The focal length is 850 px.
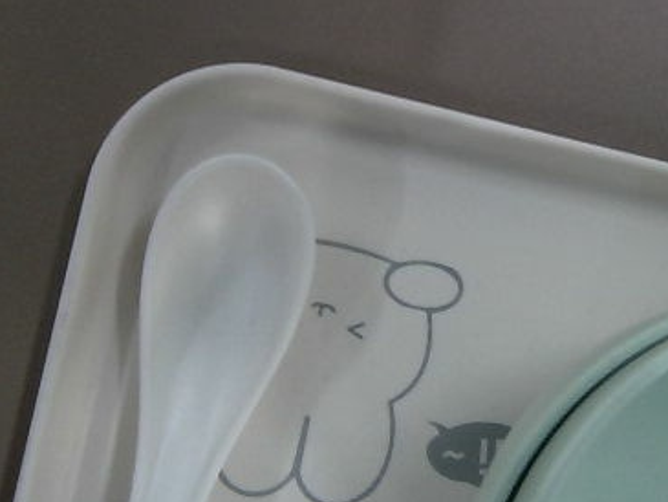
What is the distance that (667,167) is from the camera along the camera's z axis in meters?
0.203

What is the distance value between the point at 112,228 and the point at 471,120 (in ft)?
0.284

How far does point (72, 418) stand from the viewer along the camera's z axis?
20.2 cm

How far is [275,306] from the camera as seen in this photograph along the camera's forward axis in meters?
0.192

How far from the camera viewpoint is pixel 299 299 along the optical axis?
0.191 m

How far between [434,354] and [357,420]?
0.080 feet

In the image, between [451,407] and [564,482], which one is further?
[451,407]

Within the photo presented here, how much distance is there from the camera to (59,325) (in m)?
0.196

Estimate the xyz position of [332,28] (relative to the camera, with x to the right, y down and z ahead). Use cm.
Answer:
(0.0, -5.4, 20.6)

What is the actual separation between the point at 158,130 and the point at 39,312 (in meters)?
0.051

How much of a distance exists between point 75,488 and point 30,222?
6.2 cm

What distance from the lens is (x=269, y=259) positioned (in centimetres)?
18.9

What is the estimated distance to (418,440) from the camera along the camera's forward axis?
20.9cm

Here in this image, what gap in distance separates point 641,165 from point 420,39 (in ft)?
0.206

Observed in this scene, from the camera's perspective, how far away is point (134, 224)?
0.202 meters

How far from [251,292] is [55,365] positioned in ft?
0.152

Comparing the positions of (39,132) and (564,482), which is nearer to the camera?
(564,482)

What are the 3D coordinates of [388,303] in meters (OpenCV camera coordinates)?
(0.013, 0.013, 0.207)

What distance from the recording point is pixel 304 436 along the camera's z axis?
208 millimetres

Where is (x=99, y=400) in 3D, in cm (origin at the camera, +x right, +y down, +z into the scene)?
(-5.3, 3.4, 20.4)

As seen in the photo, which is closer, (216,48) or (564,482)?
(564,482)
